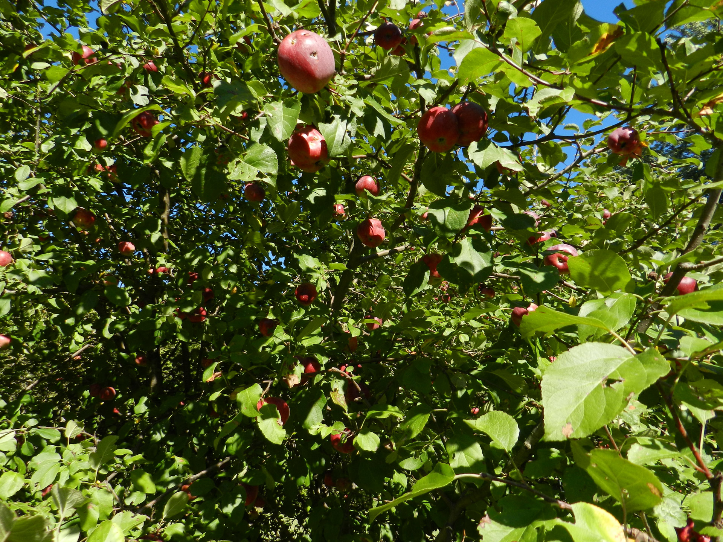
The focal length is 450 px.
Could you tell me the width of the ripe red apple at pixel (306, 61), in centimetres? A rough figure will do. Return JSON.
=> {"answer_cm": 7}
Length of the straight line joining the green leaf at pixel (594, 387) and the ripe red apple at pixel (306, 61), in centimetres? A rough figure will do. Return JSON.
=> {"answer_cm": 41}
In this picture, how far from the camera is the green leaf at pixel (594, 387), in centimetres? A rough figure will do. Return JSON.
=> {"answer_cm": 28}
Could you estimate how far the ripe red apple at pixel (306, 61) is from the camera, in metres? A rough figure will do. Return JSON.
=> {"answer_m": 0.48}
